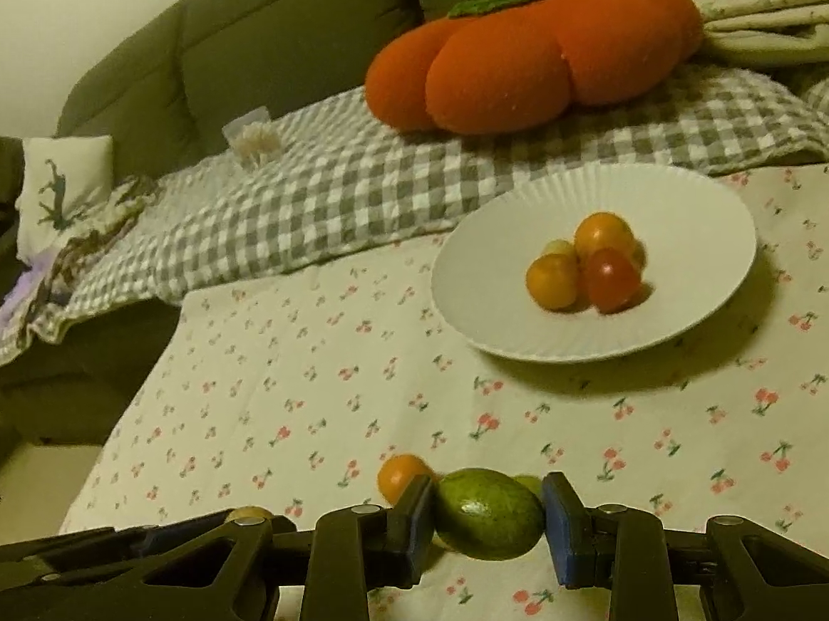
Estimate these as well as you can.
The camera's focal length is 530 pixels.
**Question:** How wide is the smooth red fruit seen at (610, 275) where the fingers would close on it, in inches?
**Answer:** 1.4 inches.

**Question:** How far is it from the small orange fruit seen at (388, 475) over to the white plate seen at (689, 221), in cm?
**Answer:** 25.0 centimeters.

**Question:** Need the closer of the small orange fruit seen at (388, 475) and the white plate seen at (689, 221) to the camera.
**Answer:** The small orange fruit.

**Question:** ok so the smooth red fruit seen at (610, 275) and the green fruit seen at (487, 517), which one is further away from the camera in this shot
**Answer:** The smooth red fruit.

